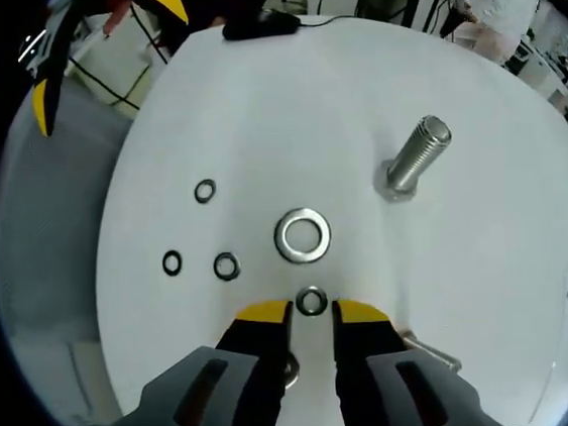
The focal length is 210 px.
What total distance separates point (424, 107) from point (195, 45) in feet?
1.06

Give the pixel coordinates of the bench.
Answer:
(496, 285)

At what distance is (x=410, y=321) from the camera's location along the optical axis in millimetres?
107

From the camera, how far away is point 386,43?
0.648 ft

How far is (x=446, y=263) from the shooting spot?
0.12m

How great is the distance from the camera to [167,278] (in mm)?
132

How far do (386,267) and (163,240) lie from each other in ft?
0.51

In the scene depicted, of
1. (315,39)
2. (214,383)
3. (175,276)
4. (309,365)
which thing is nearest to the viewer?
(214,383)

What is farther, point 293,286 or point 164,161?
point 164,161

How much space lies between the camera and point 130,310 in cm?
12.6

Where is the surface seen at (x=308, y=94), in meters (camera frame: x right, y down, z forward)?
(0.020, -0.106, 0.170)

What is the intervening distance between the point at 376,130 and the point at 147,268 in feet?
0.69

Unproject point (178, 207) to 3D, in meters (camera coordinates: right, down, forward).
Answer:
(-0.080, -0.004, 0.148)

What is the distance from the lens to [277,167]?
149 millimetres

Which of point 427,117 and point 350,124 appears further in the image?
point 350,124

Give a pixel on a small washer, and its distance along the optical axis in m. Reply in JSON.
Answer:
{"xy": [311, 301], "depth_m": 0.120}

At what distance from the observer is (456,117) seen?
0.15 m

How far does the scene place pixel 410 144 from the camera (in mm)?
94

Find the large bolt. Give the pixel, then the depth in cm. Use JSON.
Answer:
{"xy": [416, 158], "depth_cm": 9.4}

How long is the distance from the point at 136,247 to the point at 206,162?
0.09 metres
